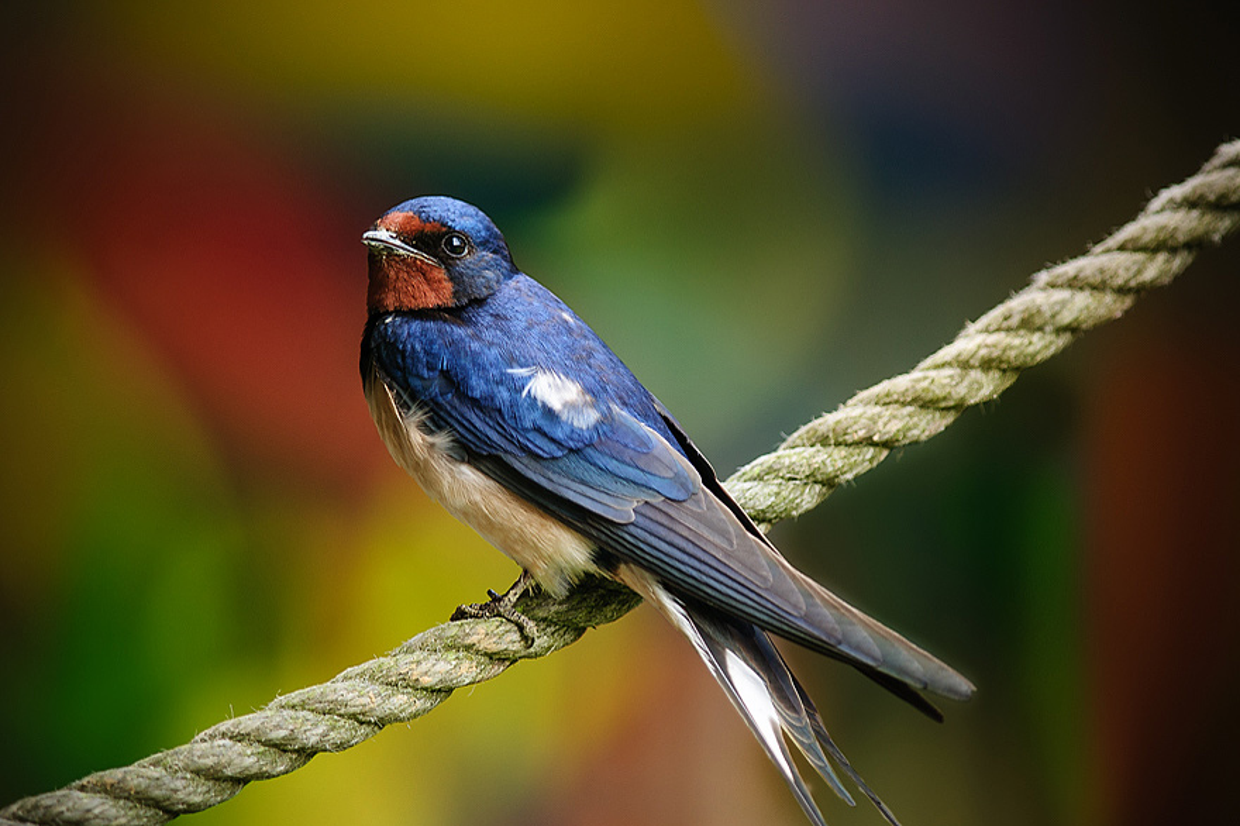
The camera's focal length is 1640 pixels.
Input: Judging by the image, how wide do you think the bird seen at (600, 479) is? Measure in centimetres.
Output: 5.2
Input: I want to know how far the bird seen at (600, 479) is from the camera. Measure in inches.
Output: 12.9
